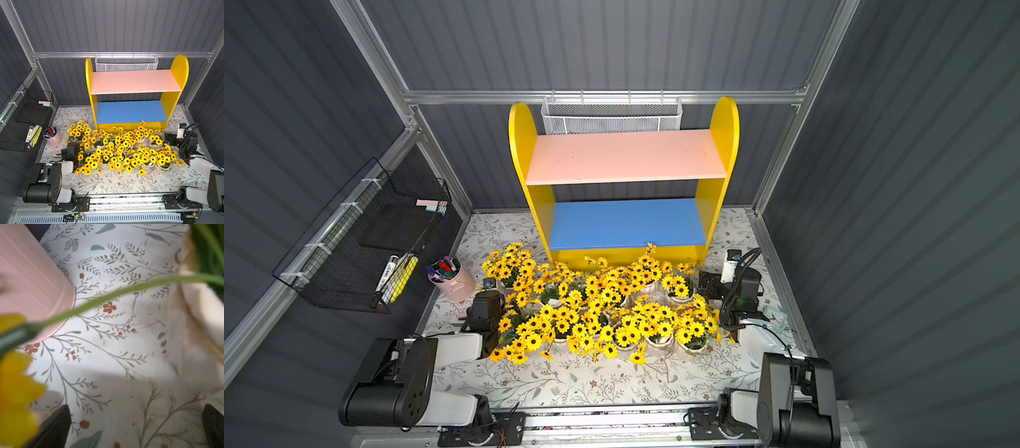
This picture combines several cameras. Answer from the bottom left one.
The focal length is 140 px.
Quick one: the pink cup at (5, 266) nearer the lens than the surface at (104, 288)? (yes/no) yes
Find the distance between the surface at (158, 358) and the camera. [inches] Looks like 4.4 inches.
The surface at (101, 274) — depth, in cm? 17.2 centimetres.
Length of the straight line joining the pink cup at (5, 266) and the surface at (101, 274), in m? Approximately 0.095 metres.
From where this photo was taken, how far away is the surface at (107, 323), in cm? The surface at (107, 323) sits about 14.3 centimetres away.
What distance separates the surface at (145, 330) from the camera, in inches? About 5.0 inches from the camera.
